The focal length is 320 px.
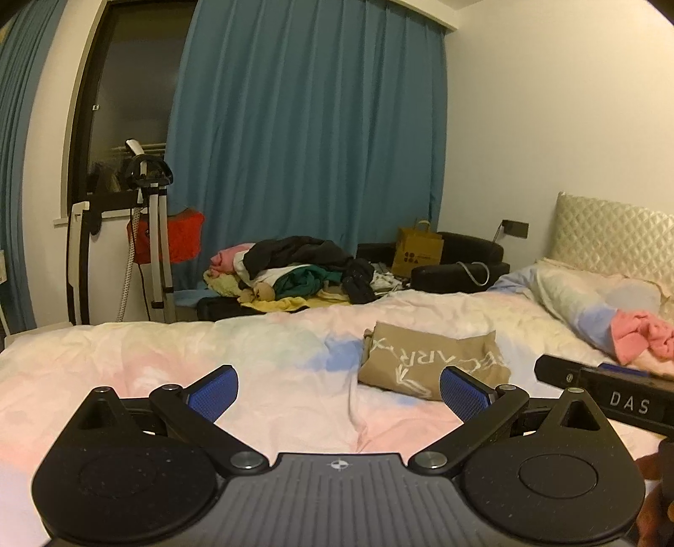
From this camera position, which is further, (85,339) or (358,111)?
(358,111)

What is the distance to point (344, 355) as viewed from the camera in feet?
1.969

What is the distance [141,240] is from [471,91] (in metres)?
2.137

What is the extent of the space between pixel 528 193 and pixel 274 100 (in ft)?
5.000

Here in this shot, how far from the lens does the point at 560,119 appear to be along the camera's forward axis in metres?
1.180

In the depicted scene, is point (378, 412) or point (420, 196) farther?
point (420, 196)

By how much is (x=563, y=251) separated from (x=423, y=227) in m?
0.975

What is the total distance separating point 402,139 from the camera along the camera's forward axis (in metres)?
1.855

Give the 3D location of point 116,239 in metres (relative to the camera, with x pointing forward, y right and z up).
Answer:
(1.468, -1.281, 0.315)

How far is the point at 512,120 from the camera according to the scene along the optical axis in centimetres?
144.7

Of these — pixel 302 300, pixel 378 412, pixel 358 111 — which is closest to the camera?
pixel 378 412

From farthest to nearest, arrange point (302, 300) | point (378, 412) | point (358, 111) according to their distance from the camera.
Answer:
1. point (358, 111)
2. point (302, 300)
3. point (378, 412)

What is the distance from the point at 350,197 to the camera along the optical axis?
183.2cm

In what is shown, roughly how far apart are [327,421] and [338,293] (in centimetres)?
105.3

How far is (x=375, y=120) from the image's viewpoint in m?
1.747

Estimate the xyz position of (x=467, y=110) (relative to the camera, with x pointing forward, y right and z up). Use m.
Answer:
(1.711, 0.870, 1.234)

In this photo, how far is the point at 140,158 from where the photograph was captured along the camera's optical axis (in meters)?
0.928

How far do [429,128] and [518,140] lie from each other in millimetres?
663

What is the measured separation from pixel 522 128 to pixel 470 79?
578 millimetres

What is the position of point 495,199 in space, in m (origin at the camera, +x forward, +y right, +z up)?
(1.675, 0.956, 0.576)

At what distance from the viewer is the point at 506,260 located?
1.696 meters

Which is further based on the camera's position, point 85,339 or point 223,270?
point 223,270

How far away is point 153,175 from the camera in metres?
1.020
